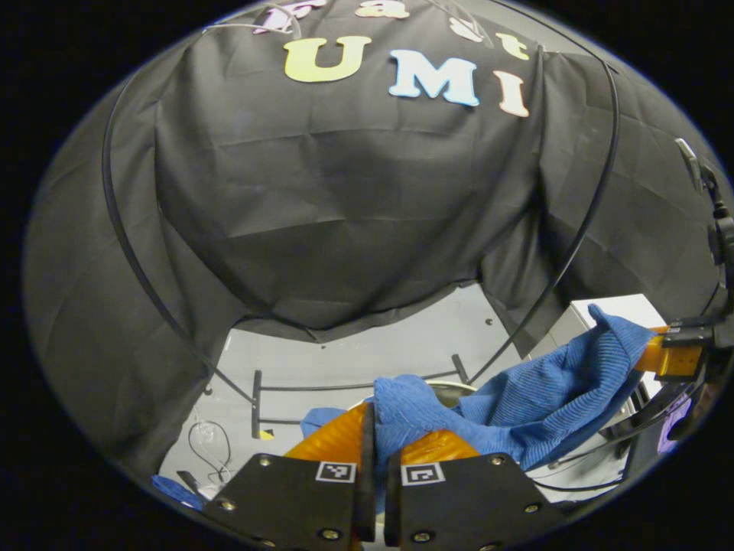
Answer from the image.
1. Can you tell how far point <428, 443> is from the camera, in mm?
Point <428, 443> sits about 80 millimetres away.
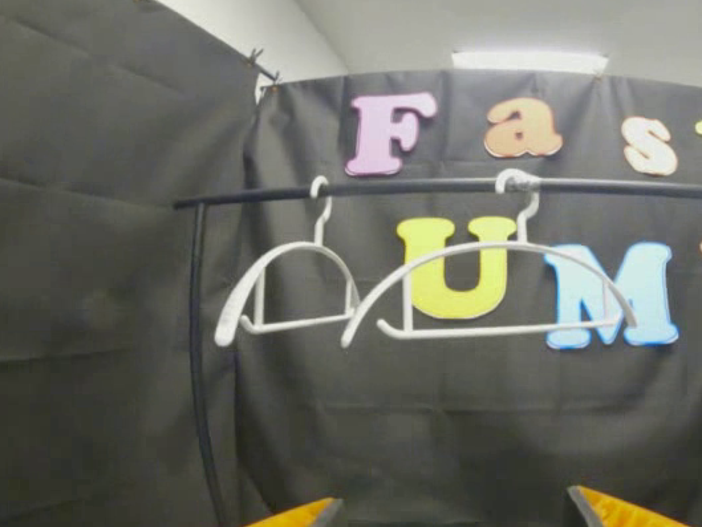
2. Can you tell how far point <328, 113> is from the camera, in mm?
Point <328, 113> sits about 1432 millimetres away.
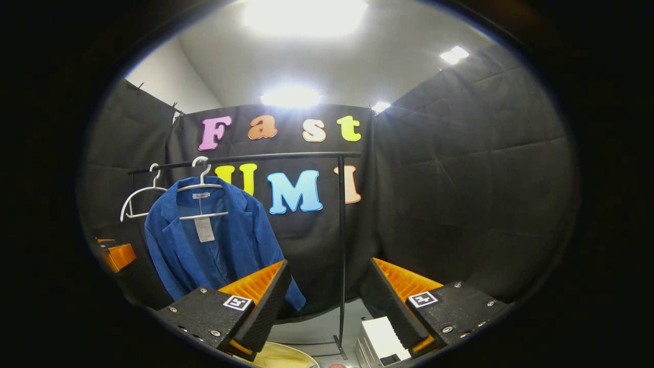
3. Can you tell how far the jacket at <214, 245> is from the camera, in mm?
The jacket at <214, 245> sits about 399 millimetres away.
